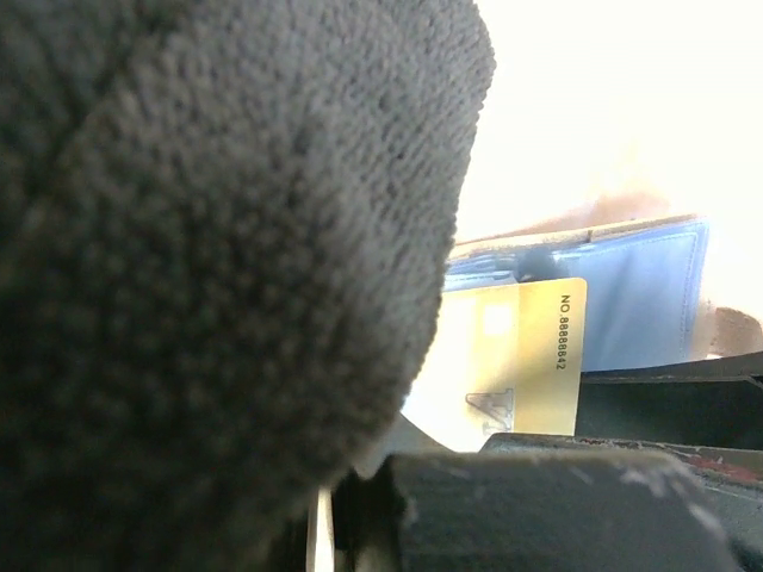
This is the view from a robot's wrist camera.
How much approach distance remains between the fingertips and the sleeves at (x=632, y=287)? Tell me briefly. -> 32 millimeters from the fingertips.
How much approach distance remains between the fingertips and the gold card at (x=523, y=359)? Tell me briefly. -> 5 millimeters from the fingertips.
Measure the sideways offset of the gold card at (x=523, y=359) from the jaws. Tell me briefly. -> Best guess: 63 millimeters right.
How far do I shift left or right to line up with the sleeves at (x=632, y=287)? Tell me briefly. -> Estimate: 107 millimeters right.
